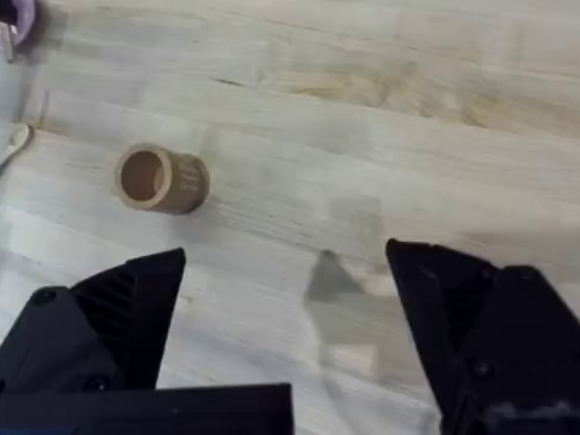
distance camera to the spoon at <11, 152>: 49 cm
distance from camera to the spot at pixel <1, 323>: 48 cm
the spot at pixel <389, 183> observed depth: 38 cm
depth diff the spot at pixel <21, 276> - the spot at pixel <381, 347>: 11 cm
depth to the spot at pixel <297, 38>: 41 cm
distance the spot at pixel <381, 347> to the spot at pixel <21, 276>: 38 cm
